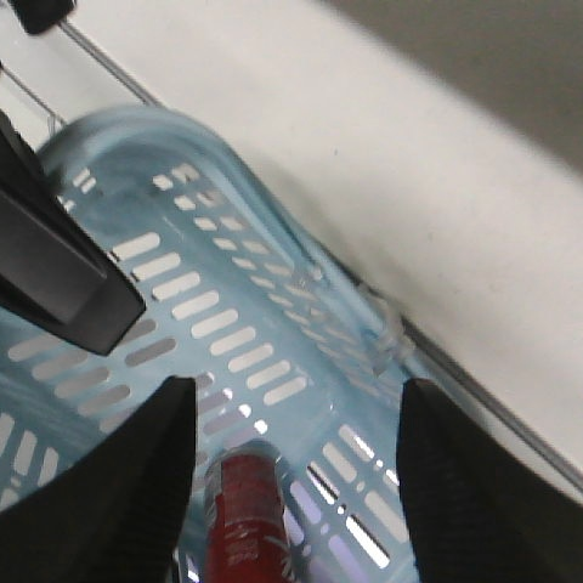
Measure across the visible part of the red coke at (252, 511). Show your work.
Real size ≈ 4.5 cm
Opposite edges: (205, 511), (283, 511)
Size in pixels = 283 − 205 = 78 px
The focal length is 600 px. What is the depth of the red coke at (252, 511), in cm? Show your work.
Depth = focal length × real size / size in pixels = 600 × 4.5 / 78 = 34.6 cm
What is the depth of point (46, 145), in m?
0.200
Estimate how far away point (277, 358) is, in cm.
40.4
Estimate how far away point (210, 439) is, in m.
0.375
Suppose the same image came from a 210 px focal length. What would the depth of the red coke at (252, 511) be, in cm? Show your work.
Depth = focal length × real size / size in pixels = 210 × 4.5 / 78 = 12.1 cm
